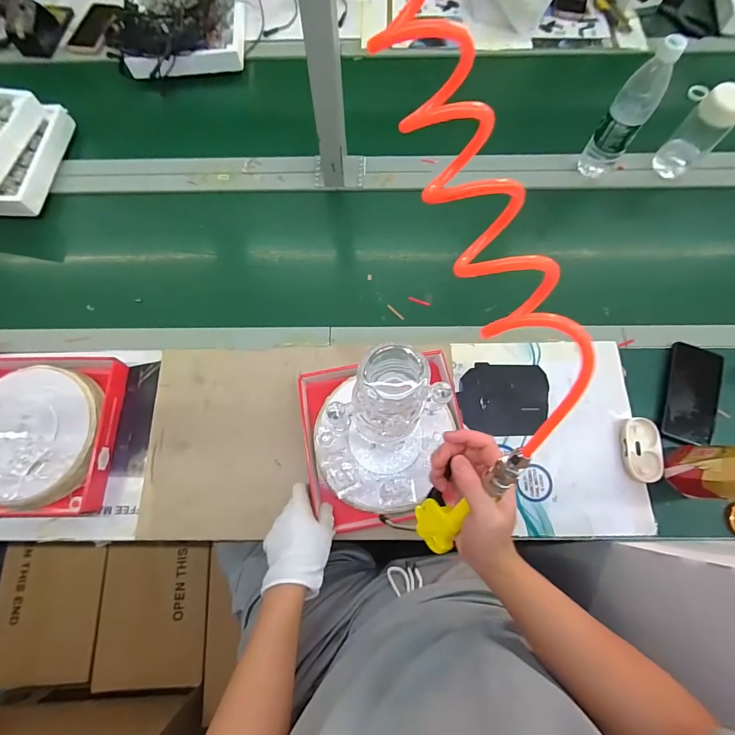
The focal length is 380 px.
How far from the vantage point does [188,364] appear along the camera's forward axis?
0.650 metres

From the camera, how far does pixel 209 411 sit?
2.060ft

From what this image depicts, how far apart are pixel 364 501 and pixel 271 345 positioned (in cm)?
30.7

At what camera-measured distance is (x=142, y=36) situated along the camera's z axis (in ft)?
2.676

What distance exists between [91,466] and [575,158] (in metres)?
1.010

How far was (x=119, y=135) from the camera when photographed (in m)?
0.862

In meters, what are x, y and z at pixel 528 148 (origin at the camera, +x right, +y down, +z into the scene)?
(0.417, -0.566, 0.988)

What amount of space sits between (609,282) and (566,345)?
5.04 inches

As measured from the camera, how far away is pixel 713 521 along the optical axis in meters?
0.580

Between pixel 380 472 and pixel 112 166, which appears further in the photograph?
pixel 112 166

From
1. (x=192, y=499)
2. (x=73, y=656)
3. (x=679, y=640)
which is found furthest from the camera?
(x=73, y=656)

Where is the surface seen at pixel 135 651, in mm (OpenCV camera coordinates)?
(-517, 632, 850)

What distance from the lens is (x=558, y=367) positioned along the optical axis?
25.80 inches

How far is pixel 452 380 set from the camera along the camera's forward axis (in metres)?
0.634

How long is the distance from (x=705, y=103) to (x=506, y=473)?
77.6 cm

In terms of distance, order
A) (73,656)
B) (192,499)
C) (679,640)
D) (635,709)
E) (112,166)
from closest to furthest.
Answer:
(635,709) → (679,640) → (192,499) → (112,166) → (73,656)

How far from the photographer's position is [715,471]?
49.6 cm

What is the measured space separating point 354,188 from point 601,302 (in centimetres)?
51.0

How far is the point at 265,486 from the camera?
1.952 ft

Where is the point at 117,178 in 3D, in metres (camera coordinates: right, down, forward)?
(-0.515, -0.388, 0.785)

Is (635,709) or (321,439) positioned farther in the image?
(321,439)

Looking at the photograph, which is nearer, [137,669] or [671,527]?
[671,527]

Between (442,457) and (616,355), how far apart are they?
0.439 m
